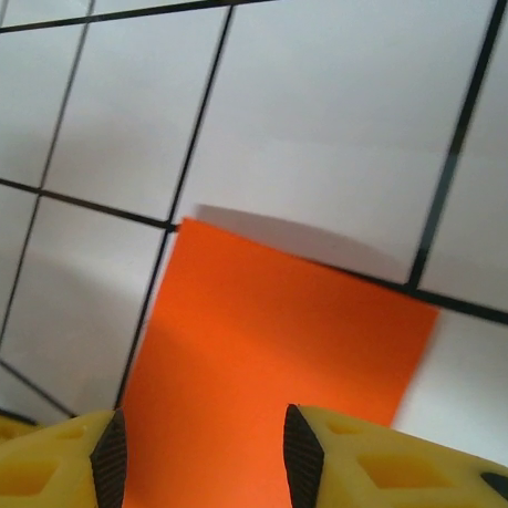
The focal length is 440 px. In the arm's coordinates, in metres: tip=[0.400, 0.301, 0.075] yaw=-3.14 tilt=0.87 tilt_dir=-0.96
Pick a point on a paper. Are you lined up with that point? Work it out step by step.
Paper: at (275, 366)
Spot straight below the gripper: (313, 407)
Error right in the picture: about -0.012 m
Error up in the picture: about 0.014 m
Picture right, in the arm's axes = (cos(yaw), sin(yaw)) = (cos(-3.14), sin(-3.14)) = (-1.000, -0.002)
Picture up, in the arm's axes = (-sin(yaw), cos(yaw)) = (0.002, -1.000)
Move = error right * picture right + error up * picture up = -0.012 * (-1.000, -0.002) + 0.014 * (0.002, -1.000) = (0.012, -0.014) m
Target = tip + move = (0.400, 0.301) + (0.012, -0.014) = (0.412, 0.287) m
Length of the move = sqrt(0.012^2 + (-0.014)^2) = 0.018 m
Lined up (within 0.02 m)? 0.018 < 0.02, so yes
